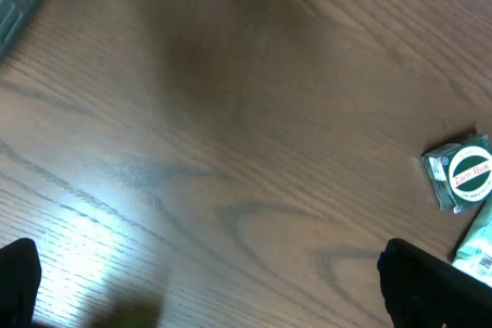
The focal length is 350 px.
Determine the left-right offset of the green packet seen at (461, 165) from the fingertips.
right 25.6 cm
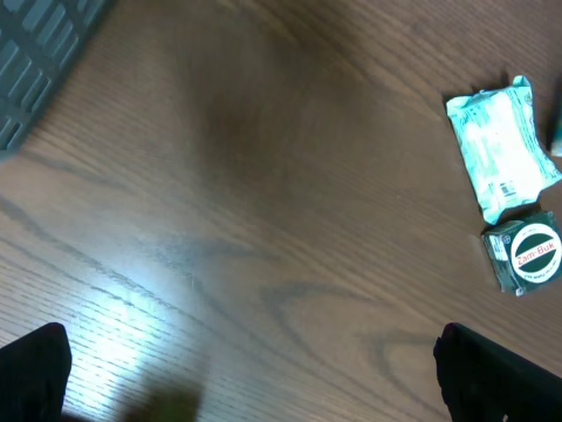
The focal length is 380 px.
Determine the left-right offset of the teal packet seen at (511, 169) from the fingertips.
right 23.7 cm
